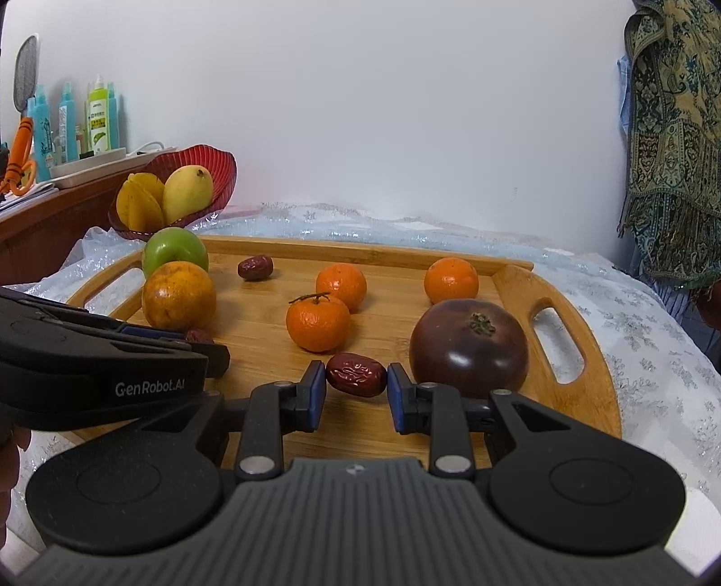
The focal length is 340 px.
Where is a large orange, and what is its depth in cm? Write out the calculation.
Position in the image: (451, 277)
Endpoints: (424, 282), (477, 275)
Size in the image = √((477 - 424)² + (282 - 275)²) = 53 px
True size ≈ 4.0 cm
Depth = focal length × true size / size in the image = 340 × 4.0 / 53 = 25.7 cm
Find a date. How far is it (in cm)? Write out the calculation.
Position in the image: (351, 373)
Endpoints: (350, 394), (362, 355)
Size in the image = √((362 - 350)² + (394 - 355)²) = 41 px
True size ≈ 1.8 cm
Depth = focal length × true size / size in the image = 340 × 1.8 / 41 = 14.9 cm
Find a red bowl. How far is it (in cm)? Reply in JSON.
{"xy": [221, 165], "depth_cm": 48.7}
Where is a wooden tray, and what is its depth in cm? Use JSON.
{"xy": [248, 322], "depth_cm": 22.9}
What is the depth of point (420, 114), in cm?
52.4
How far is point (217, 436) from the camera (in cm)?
7.7
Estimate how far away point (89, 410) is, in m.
0.062
